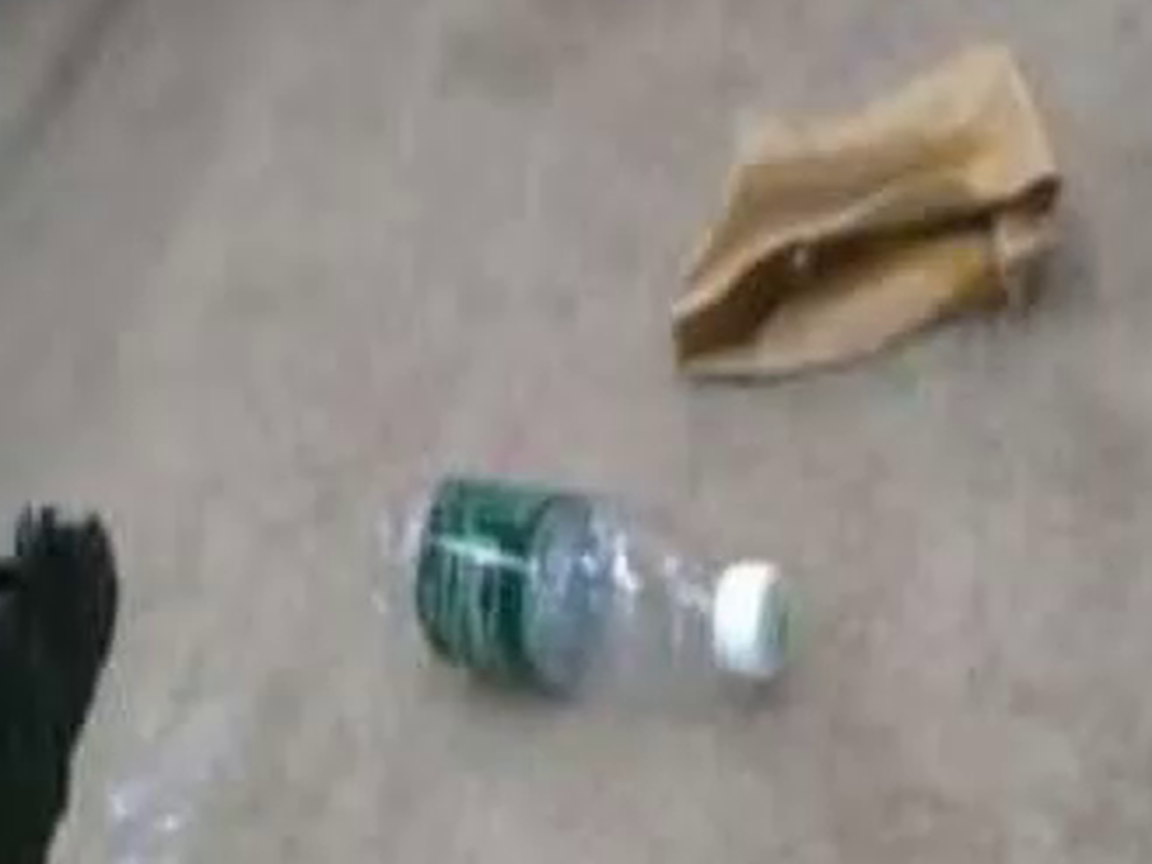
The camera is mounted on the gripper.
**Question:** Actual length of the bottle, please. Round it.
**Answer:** approximately 16cm

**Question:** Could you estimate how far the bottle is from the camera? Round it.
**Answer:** approximately 66cm

